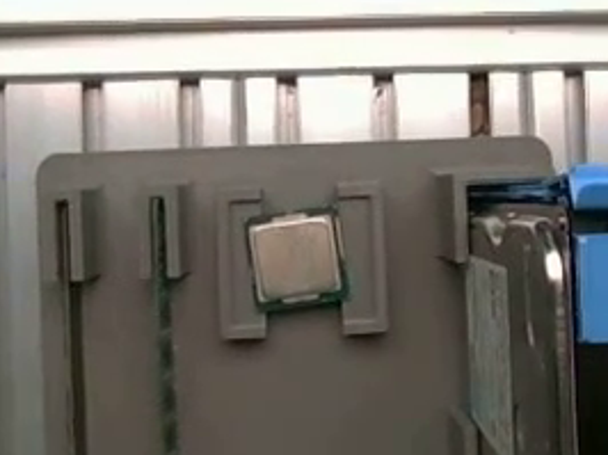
> To pick up the processor chip near x=298, y=266, how wide is it across in cm? Reply in plain English.
Something like 3.5 centimetres.
> Compute the depth of the processor chip near x=298, y=266 in camera coordinates. (Unit: cm) Reply in plain English.
35.2 centimetres or so.
